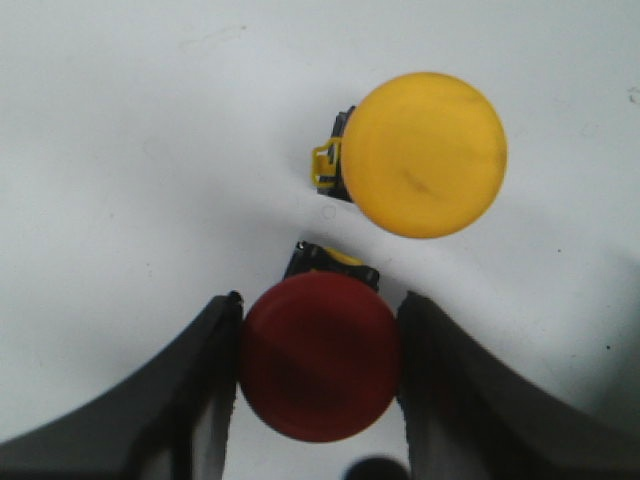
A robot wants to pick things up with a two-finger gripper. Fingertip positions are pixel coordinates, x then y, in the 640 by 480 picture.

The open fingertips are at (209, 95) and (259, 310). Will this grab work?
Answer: No

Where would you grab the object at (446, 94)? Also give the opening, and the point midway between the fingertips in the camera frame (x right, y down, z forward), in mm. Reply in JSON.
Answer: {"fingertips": [[373, 56], [419, 267]], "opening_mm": 60, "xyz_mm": [21, -16, 139]}

